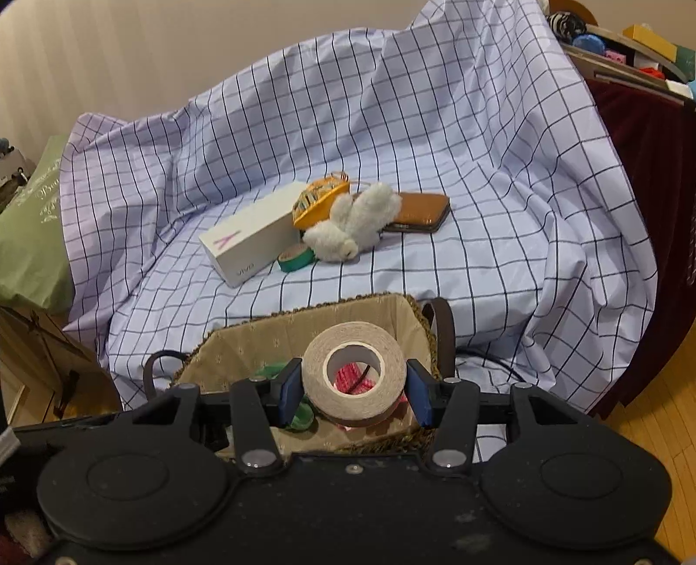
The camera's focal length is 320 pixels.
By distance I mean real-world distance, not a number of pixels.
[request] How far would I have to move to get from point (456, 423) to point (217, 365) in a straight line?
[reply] Around 0.307 meters, point to point.
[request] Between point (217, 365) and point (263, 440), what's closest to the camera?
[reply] point (263, 440)
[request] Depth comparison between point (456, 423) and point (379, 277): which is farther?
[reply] Farther: point (379, 277)
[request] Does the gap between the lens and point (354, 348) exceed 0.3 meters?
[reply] No.
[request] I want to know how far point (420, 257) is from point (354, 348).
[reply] Roughly 0.228 meters.
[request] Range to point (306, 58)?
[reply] About 0.502 meters.
